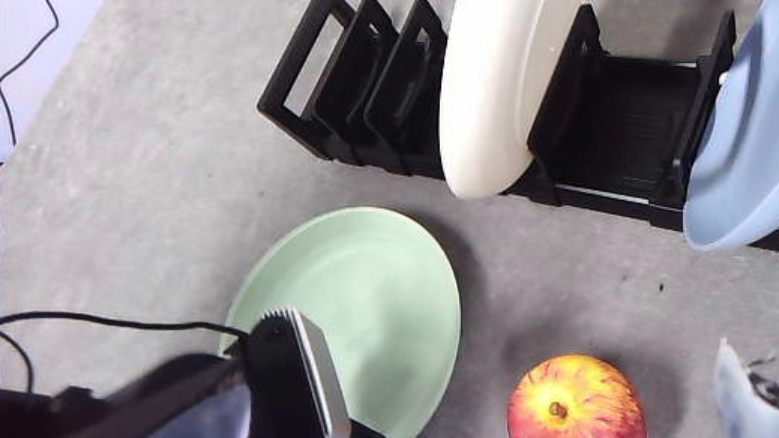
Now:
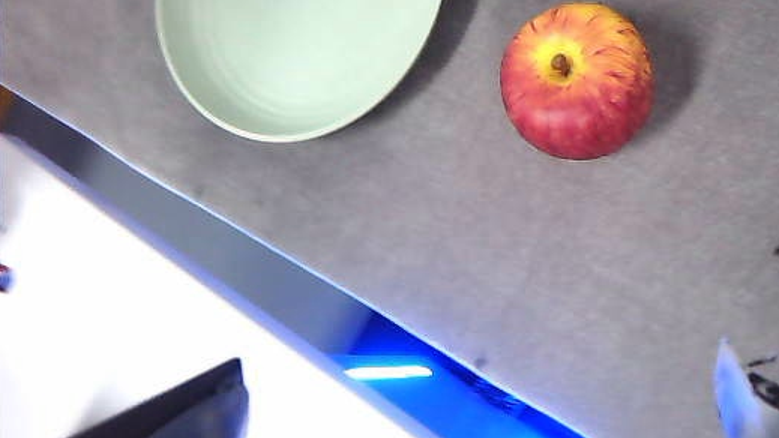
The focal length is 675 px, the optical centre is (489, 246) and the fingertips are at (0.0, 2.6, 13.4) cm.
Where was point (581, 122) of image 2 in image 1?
out of view
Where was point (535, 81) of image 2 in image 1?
[536, 427]
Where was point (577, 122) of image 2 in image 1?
out of view
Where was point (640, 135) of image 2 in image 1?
out of view
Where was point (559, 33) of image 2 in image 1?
[552, 384]
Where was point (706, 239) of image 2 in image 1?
out of view
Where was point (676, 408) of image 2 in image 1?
out of view
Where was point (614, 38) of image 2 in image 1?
[599, 387]
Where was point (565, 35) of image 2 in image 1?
[557, 385]
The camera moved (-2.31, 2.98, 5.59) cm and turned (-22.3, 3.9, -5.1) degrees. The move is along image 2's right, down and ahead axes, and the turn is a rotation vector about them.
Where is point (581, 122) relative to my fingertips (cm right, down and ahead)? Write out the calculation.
In image 1: out of view, so can't triangulate
Depth: about 30.3 cm
Right of the camera = (x - centre x) * depth / focal length = (581 - 489) * 30.3 / 675 = 4.1 cm
Down from the camera = (y - centre y) * depth / focal length = (122 - 246) * 30.3 / 675 = -5.6 cm
From the fingertips = (right, down, depth) - fingertips = (4.1, -5.6, 30.3) - (0.0, 2.6, 13.4) = (4.1, -8.2, 16.9) cm
Would the fingertips close on that exact spot? no
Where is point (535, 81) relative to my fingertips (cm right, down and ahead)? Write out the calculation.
In image 1: (536, 427)
Lens distortion: small
With the camera's turn undone = (536, 427) rotated by (22.3, -3.9, 5.1) degrees = (485, 161)
Parallax in y = 161 - 81 = 80 px
Pixels from centre = 161 - 246 = -85 px
Depth = (focal length * move down - pixels from centre * move ahead) / parallax = (675 * 2.98 - (-85) * 5.59) / 80 = (2011.5 - (-475.15)) / 80 = 2486.65 / 80 = 31.1 cm
Right of the camera = (x - centre x) * depth / focal length = (535 - 489) * 31.1 / 675 = 2.1 cm
Down from the camera = (y - centre y) * depth / focal length = (81 - 246) * 31.1 / 675 = -7.6 cm
From the fingertips = (right, down, depth) - fingertips = (2.1, -7.6, 31.1) - (0.0, 2.6, 13.4) = (2.1, -10.2, 17.7) cm
Would the fingertips close on that exact spot? no
